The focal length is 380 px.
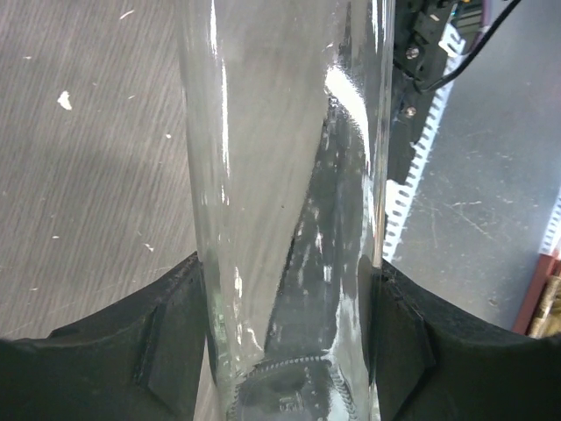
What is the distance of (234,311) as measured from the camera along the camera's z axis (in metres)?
0.11

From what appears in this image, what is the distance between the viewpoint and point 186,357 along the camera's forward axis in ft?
0.34

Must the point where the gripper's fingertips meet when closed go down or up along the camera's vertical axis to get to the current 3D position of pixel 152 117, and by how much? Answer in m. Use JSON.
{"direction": "up", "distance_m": 0.081}

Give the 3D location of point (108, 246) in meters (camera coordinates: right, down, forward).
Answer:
(-0.115, 0.024, 0.256)

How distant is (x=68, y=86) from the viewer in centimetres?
22.7

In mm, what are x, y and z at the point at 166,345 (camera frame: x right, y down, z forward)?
(-26, 31, 87)

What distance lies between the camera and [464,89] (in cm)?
41.6

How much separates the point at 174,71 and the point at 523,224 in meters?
0.54

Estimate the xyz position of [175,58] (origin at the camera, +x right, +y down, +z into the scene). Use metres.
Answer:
(-0.070, -0.101, 0.254)

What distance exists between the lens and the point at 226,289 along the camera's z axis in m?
0.11

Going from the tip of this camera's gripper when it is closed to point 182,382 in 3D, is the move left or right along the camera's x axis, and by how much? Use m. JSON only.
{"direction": "left", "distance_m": 0.028}

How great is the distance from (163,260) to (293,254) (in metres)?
0.19

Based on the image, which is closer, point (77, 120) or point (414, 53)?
point (77, 120)

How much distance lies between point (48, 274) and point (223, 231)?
19.3 centimetres

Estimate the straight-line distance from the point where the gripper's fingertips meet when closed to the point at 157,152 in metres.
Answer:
0.15

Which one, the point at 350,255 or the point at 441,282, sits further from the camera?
the point at 441,282

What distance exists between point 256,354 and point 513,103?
1.668 ft

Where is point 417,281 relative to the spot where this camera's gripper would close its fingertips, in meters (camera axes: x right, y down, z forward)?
(0.158, 0.065, 0.287)

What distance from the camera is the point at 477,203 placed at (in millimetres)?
471

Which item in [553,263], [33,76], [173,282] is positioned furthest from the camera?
[553,263]

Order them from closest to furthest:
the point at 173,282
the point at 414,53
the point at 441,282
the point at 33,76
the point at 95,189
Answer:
the point at 173,282 < the point at 33,76 < the point at 95,189 < the point at 414,53 < the point at 441,282

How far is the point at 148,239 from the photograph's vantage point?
0.27 m

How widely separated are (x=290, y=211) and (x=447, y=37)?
0.38m

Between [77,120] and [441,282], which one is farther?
[441,282]

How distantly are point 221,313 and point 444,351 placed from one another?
0.07 m

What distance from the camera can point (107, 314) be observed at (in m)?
0.09

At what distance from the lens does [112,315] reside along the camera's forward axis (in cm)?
8.5
